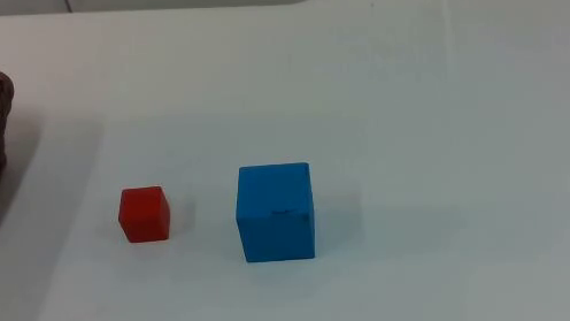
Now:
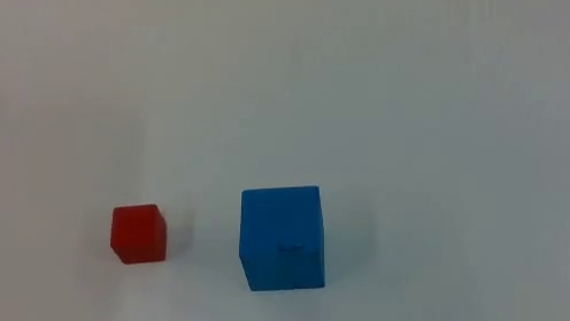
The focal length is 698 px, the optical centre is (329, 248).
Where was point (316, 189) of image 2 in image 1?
[306, 165]
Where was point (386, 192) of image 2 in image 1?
[372, 180]
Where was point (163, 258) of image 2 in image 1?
[166, 237]
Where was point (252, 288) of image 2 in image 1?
[247, 259]
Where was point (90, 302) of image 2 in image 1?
[97, 274]
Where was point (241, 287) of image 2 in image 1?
[238, 259]
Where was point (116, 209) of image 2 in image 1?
[124, 191]
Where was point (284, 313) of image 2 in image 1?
[277, 280]
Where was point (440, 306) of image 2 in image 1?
[422, 271]
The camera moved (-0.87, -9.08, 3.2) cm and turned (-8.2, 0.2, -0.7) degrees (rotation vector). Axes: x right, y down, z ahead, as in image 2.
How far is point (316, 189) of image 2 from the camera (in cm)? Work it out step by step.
In image 1: (306, 165)
Lens distortion: small
Corrected for the turn = (306, 165) rotated by (8.2, -0.2, 0.7) degrees = (305, 61)
Shift in y = 61 − 189 = -128 px
Pixels from centre = 61 − 248 = -187 px
Depth = (focal length × move down − pixels from centre × move ahead) / shift = (698 × (-9.08) − (-187) × 3.2) / (-128) = (-6337.84 − (-598.4)) / (-128) = -5739.44 / (-128) = 44.8 cm
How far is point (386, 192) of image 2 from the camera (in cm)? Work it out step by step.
In image 1: (372, 180)
Lens distortion: small
Corrected for the turn = (372, 180) rotated by (8.2, -0.2, 0.7) degrees = (372, 78)
Shift in y = 78 − 192 = -114 px
Pixels from centre = 78 − 248 = -170 px
Depth = (focal length × move down − pixels from centre × move ahead) / shift = (698 × (-9.08) − (-170) × 3.2) / (-114) = (-6337.84 − (-544)) / (-114) = -5793.84 / (-114) = 50.8 cm
